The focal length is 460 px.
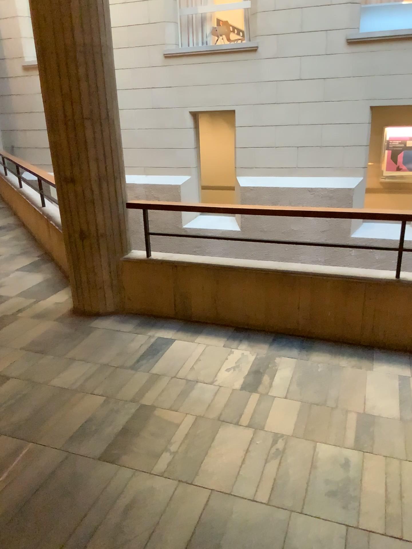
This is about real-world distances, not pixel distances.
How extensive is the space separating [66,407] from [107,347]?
2.26ft

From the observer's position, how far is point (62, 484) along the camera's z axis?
2.05 metres

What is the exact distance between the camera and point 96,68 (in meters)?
3.21

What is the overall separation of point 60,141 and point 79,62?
1.85ft

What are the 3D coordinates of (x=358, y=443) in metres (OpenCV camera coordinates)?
(0.75, 0.86, 2.24)

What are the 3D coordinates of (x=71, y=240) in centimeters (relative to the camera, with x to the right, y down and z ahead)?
(-103, -22, 350)

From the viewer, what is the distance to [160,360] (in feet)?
10.0

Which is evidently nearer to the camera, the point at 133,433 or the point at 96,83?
the point at 133,433

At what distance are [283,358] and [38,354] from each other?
169 cm

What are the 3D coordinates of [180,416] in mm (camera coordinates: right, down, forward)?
(-136, 807, 2490)

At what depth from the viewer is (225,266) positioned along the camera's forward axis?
3.40 metres

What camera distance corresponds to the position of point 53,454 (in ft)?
7.33

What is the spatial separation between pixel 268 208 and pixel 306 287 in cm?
63

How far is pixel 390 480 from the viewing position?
79.6 inches

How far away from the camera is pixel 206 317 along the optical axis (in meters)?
3.54

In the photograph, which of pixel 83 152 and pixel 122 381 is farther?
pixel 83 152

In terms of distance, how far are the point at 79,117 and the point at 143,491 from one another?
2463 millimetres

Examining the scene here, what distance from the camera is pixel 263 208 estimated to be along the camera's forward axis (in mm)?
3156

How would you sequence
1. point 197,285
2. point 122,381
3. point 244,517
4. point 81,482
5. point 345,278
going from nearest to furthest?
point 244,517
point 81,482
point 122,381
point 345,278
point 197,285

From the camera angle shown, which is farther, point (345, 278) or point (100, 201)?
point (100, 201)

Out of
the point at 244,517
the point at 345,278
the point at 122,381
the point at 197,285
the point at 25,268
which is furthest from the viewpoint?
the point at 25,268

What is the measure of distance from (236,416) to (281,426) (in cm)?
25

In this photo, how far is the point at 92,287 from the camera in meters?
3.69
